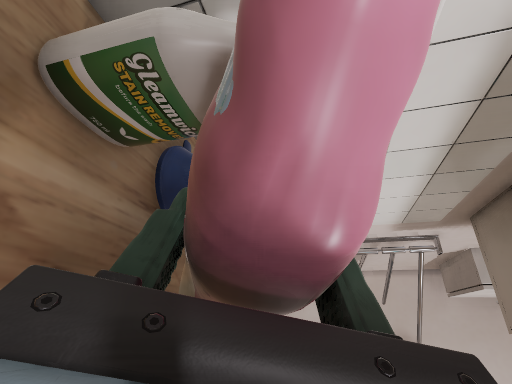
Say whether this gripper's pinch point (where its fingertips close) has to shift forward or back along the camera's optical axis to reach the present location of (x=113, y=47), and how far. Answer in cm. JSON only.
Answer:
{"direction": "forward", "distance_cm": 2.2}

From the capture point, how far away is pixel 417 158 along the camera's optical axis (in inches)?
18.42

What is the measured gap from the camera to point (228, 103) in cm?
7.0

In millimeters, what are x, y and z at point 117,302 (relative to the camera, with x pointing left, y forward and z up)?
(29, 56, -23)

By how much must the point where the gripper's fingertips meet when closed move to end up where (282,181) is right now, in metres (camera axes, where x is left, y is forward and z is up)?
(-0.007, -0.091, 0.018)

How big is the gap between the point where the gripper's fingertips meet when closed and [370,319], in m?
0.079

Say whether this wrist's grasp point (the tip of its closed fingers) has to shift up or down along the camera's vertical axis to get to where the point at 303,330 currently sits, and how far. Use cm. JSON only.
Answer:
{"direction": "down", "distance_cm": 1.7}

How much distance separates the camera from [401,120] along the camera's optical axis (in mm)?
381

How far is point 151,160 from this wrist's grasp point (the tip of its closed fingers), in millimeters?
211

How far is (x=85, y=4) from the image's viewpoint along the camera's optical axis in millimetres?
243

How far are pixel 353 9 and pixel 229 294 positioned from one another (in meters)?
0.079

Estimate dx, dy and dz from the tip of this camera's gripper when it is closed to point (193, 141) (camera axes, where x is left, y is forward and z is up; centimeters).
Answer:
(9.8, 27.4, 9.6)

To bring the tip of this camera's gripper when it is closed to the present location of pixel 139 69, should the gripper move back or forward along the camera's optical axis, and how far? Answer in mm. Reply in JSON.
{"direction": "forward", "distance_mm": 27}

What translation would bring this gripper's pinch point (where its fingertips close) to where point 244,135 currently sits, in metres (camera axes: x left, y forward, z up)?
(0.001, -0.089, 0.029)

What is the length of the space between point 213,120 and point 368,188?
0.148 ft

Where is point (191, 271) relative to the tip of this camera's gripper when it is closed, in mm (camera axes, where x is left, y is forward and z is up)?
(22, -53, -14)

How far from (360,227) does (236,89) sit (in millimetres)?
47

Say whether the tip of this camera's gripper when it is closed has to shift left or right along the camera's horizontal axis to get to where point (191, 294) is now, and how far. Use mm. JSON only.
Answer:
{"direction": "left", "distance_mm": 29}

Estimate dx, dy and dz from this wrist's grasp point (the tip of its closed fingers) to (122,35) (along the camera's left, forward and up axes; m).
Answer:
(0.084, 0.021, 0.116)

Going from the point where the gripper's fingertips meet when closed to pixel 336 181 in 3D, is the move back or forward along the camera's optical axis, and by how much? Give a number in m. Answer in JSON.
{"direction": "back", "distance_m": 0.090}
